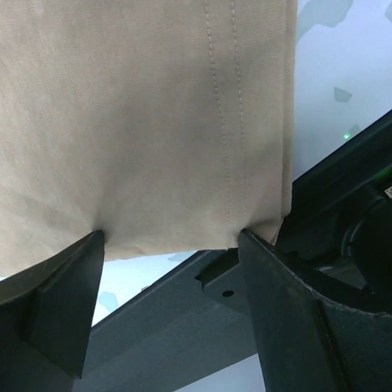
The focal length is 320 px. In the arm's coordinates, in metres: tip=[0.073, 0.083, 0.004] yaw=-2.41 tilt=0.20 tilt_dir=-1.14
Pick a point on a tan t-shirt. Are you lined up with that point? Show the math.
Tan t-shirt: pixel (94, 114)
Going straight down, the gripper lands at: (171, 239)
Error right in the picture ~ -0.025 m
Error up in the picture ~ 0.062 m
Picture right, in the arm's axes = (cos(yaw), sin(yaw)) = (cos(-2.41), sin(-2.41)) = (-0.744, -0.668)
Picture up, in the arm's axes = (-sin(yaw), cos(yaw)) = (0.668, -0.744)
Move = error right * picture right + error up * picture up = -0.025 * (-0.744, -0.668) + 0.062 * (0.668, -0.744) = (0.060, -0.029) m
New position = tip + move = (0.073, 0.083) + (0.060, -0.029) = (0.133, 0.054) m
Length of the move = sqrt(0.060**2 + (-0.029)**2) = 0.067 m
Lined up (within 0.02 m)? 0.067 >= 0.02, so no
